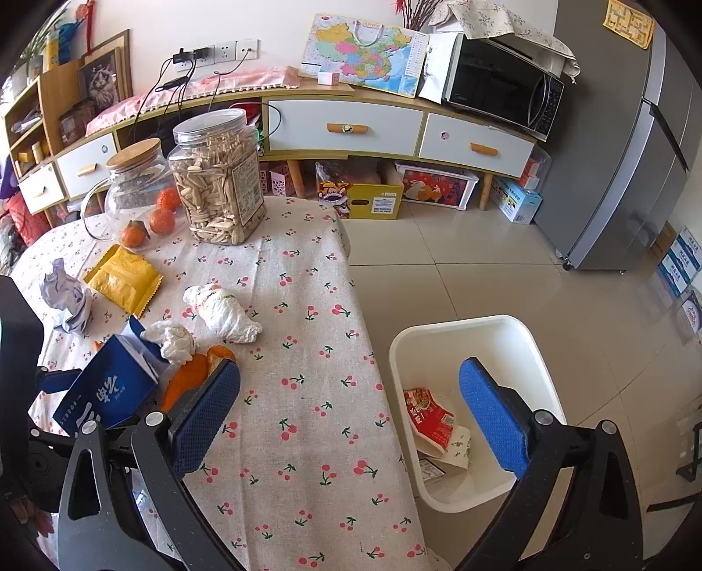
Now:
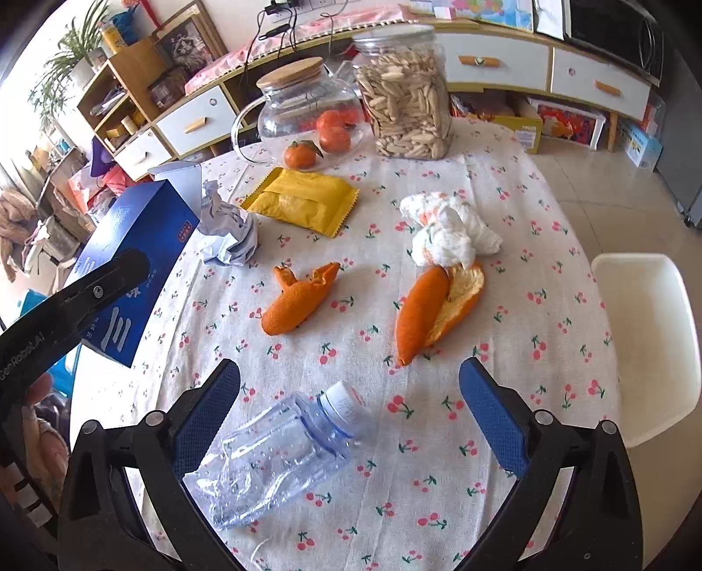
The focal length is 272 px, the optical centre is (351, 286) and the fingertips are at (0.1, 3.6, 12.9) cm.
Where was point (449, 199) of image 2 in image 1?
[217, 291]
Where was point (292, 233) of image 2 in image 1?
[114, 311]
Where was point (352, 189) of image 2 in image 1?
[158, 275]
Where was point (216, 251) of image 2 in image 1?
[61, 321]
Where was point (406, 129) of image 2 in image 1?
[211, 216]
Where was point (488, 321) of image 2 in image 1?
[239, 404]
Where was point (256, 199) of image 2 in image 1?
[94, 275]
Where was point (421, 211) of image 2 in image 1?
[194, 302]
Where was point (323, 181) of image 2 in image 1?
[139, 265]
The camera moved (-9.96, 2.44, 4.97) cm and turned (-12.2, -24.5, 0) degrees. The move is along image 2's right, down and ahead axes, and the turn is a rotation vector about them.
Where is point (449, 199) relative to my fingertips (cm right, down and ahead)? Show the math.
In image 1: (217, 291)
Lens distortion: too large to triangulate
Depth ≈ 20.3 cm
Right of the camera ≈ 8.0 cm
Down from the camera ≈ -7.1 cm
From the fingertips = (right, down, depth) - fingertips = (8.0, -7.1, 20.3) - (0.1, 3.6, 12.9) = (7.9, -10.7, 7.4) cm
Is that point where the fingertips would close? no
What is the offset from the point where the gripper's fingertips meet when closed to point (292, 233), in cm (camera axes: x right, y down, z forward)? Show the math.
In image 1: (114, 311)
Lens distortion: too large to triangulate
Depth ≈ 27.4 cm
Right of the camera ≈ -6.1 cm
Down from the camera ≈ -5.5 cm
From the fingertips = (right, down, depth) - fingertips = (-6.1, -5.5, 27.4) - (0.1, 3.6, 12.9) = (-6.2, -9.1, 14.5) cm
Is that point where the fingertips would close? no
